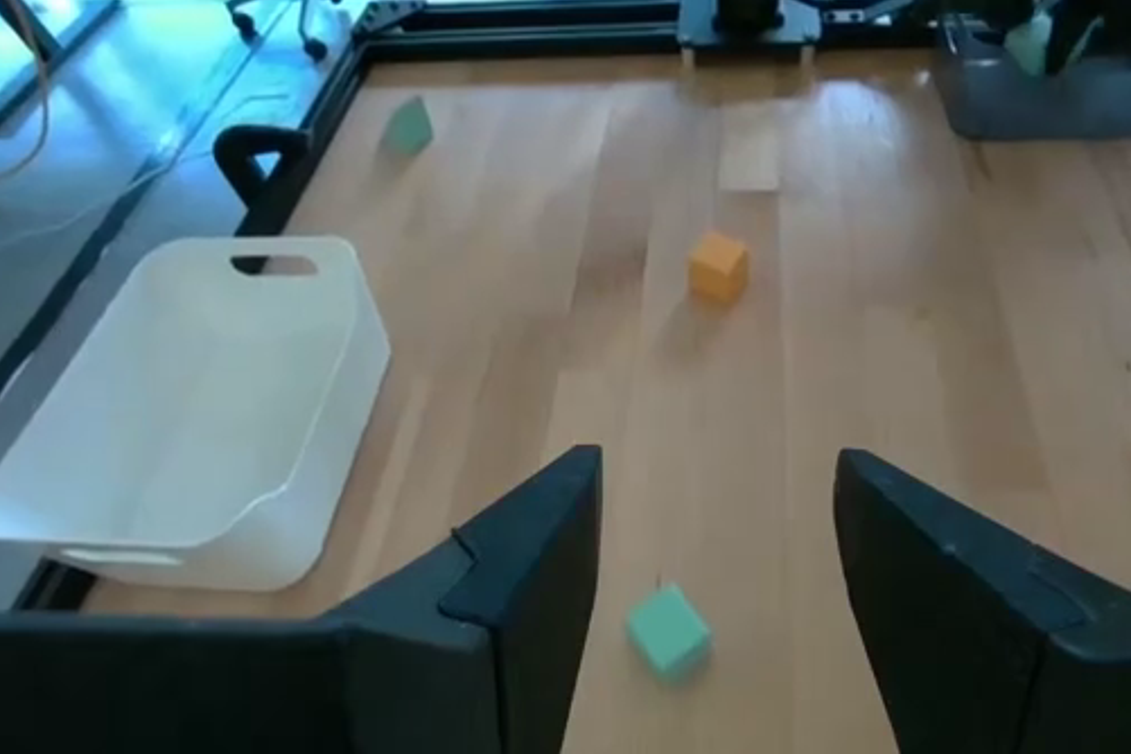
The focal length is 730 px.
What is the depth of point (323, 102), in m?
0.664
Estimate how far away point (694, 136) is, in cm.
61.2
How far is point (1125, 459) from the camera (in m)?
0.403
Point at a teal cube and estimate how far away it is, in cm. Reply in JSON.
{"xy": [667, 633], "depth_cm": 34.1}
